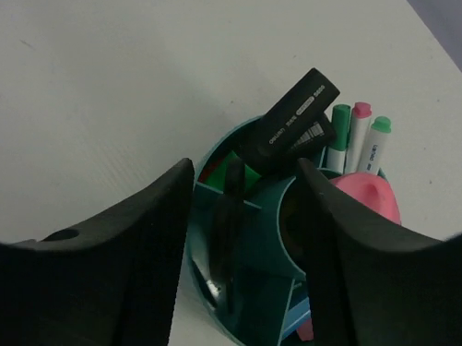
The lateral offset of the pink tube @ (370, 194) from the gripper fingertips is two inches to the right.
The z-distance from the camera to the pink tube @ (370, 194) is six inches.
